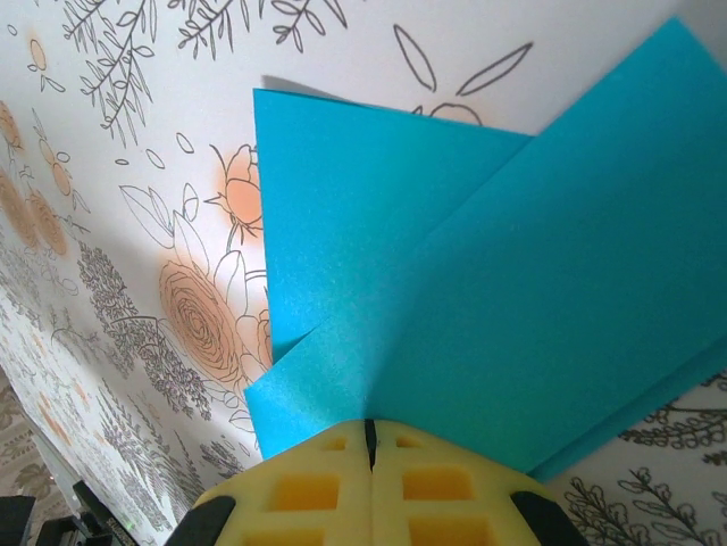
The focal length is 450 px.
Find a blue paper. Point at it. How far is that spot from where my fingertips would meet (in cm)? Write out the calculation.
Where the fingertips would meet: pixel (372, 441), depth ≈ 9.3 cm
Blue paper: pixel (559, 306), depth ≈ 5.7 cm
Forward = object depth − fingertip depth = 5.7 − 9.3 = -3.6 cm
Right of the fingertips ≈ 2.4 cm
Down from the fingertips ≈ -3.1 cm
Straight-line distance = √(forward² + right² + down²) = √((-3.6)² + 2.4² + (-3.1)²) = 5.3 cm
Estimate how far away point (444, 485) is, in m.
0.072
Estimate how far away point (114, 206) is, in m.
0.133
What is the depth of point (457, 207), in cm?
6.1
